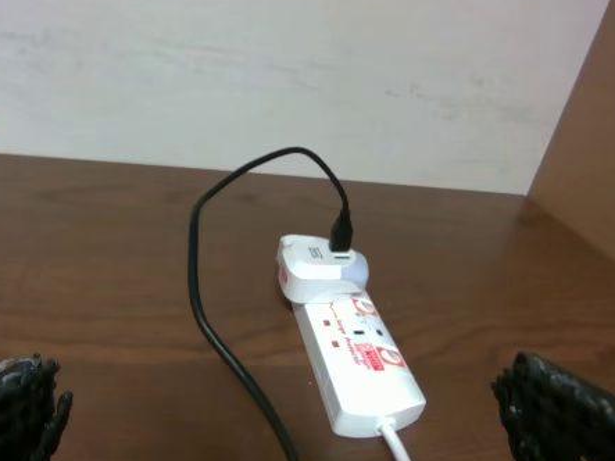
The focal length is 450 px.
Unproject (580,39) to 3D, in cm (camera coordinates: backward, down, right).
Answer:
(-64.2, -25.9, 36.9)

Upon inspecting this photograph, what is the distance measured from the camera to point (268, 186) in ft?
1.941

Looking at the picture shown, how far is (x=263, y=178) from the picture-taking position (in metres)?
0.612

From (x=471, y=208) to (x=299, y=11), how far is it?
35.5 centimetres

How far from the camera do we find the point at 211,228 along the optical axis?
47.2 centimetres

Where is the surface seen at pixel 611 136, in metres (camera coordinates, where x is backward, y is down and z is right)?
(-0.619, -0.122, 0.394)

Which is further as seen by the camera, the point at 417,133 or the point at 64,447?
the point at 417,133

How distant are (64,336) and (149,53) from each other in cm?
35.5

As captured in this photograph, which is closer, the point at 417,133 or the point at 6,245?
the point at 6,245

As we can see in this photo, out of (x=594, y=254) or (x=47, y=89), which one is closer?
(x=47, y=89)

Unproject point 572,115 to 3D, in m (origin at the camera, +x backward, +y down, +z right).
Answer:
(-0.680, -0.165, 0.380)

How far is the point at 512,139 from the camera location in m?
0.701

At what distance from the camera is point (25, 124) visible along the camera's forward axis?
519 mm

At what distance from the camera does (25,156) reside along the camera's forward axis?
1.758 feet

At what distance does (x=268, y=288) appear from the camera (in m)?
0.400

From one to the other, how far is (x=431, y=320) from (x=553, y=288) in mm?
183

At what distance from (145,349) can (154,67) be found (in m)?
0.359

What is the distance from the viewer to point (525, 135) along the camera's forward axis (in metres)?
0.702

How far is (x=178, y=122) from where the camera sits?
0.565 m

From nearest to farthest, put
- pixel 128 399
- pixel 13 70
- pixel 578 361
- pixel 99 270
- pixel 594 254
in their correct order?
1. pixel 128 399
2. pixel 99 270
3. pixel 578 361
4. pixel 13 70
5. pixel 594 254

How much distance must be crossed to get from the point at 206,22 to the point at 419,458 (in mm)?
486

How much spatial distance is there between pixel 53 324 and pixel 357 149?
45.7 centimetres

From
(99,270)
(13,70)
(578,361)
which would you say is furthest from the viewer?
(13,70)
